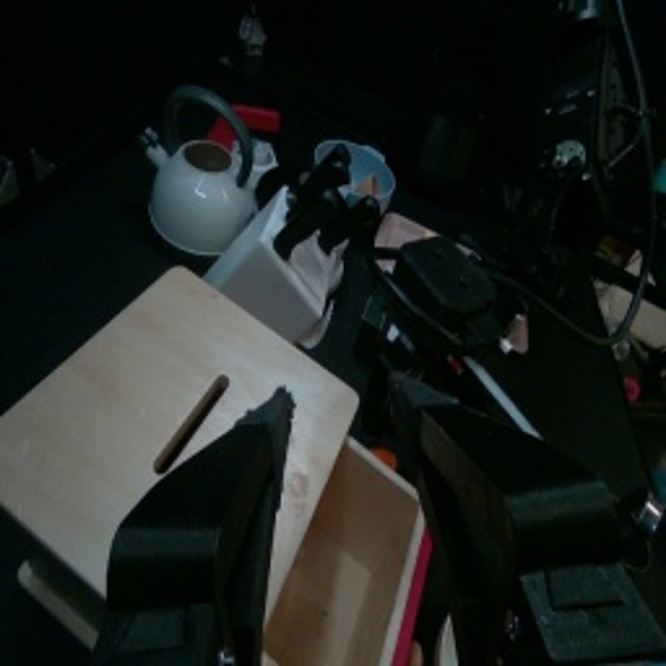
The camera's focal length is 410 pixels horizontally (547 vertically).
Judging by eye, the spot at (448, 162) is 0.733 m from the camera.
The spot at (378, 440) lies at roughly 0.408 m from the camera.
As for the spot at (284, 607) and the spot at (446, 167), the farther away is the spot at (446, 167).
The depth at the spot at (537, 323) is 0.618 m.
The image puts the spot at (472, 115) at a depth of 0.711 m.
